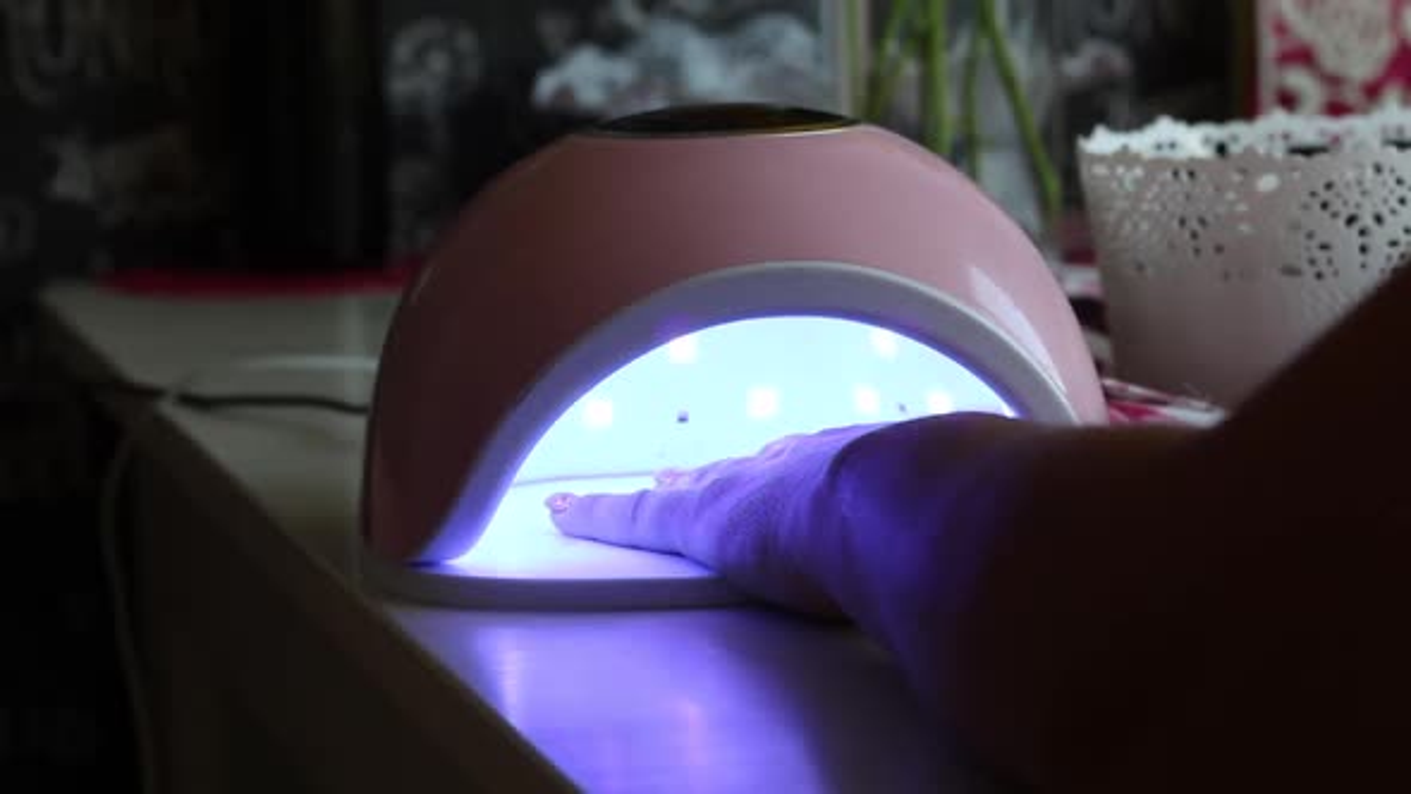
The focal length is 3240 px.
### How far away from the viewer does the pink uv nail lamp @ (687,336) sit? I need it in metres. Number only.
0.887

